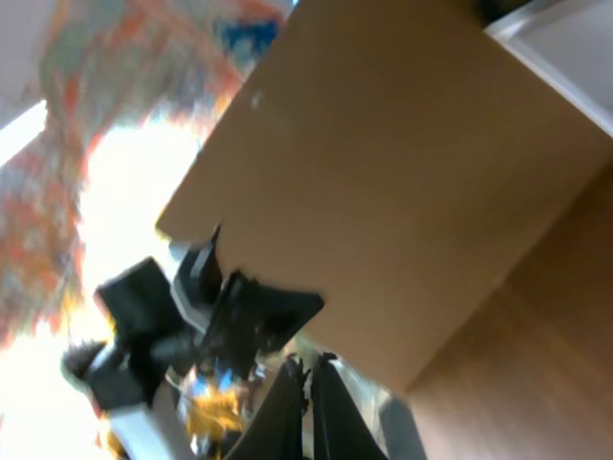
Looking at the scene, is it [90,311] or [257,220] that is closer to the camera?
[257,220]

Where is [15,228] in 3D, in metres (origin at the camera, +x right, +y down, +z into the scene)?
(-2.027, -0.014, 2.883)

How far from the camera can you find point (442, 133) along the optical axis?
0.94 m

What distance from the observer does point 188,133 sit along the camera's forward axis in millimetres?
2724

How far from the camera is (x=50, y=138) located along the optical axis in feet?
8.95

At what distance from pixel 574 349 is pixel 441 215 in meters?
0.39

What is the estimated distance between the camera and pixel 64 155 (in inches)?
108.59

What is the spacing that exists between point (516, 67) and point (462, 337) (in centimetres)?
63.8

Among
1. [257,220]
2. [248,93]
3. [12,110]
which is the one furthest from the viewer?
[12,110]

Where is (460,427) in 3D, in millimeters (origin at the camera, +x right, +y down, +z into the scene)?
(317, 406, 846)

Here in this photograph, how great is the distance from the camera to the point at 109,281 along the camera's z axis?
0.41 m

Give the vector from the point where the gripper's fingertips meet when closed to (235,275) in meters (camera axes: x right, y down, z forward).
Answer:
(-0.073, 0.012, 0.329)

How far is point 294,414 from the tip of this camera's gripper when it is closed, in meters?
0.03

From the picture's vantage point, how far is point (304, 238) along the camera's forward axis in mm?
1000

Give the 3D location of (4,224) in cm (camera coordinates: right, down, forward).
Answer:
(-210.3, -4.0, 287.6)

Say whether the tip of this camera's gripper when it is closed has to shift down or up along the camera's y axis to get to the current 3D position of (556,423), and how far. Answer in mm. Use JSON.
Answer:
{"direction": "down", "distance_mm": 278}

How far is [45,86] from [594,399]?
10.333 feet

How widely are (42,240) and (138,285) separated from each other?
3.01 meters

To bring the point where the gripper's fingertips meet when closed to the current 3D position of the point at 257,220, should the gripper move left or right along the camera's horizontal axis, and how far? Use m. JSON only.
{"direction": "left", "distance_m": 0.117}

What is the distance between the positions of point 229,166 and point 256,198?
96 millimetres

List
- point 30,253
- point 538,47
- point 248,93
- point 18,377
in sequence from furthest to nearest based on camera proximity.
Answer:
1. point 18,377
2. point 30,253
3. point 248,93
4. point 538,47

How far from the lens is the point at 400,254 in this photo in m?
1.01

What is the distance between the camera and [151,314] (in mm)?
413

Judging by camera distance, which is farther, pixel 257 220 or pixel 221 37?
pixel 221 37

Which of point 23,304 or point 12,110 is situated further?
point 23,304

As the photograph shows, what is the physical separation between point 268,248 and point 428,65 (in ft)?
1.80

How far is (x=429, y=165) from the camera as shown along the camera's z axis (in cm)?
95.3
